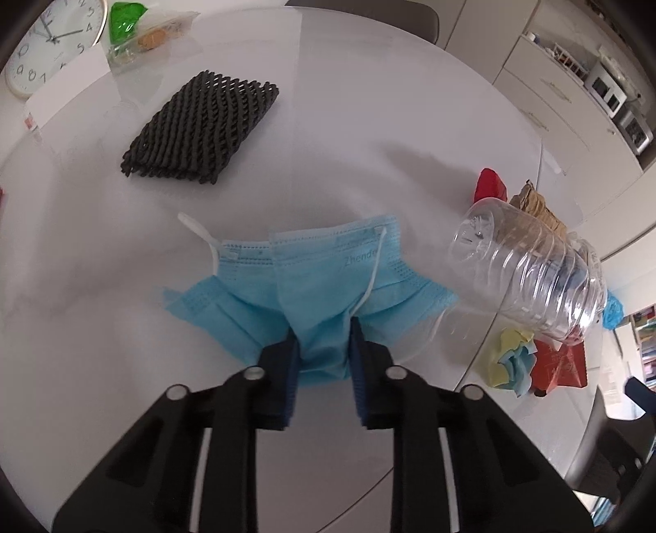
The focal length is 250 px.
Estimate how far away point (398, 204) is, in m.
0.17
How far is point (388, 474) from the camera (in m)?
0.11
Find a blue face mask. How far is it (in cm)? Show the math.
Position in the image: (315, 287)
Edge pixels: (300, 231), (322, 382)
Size in the image = √((322 - 300)² + (382 - 231)²) = 153 px
True size ≈ 7.5 cm
Distance = focal length · true size / size in the image = 250 · 7.5 / 153 = 12.3 cm
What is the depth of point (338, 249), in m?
0.12
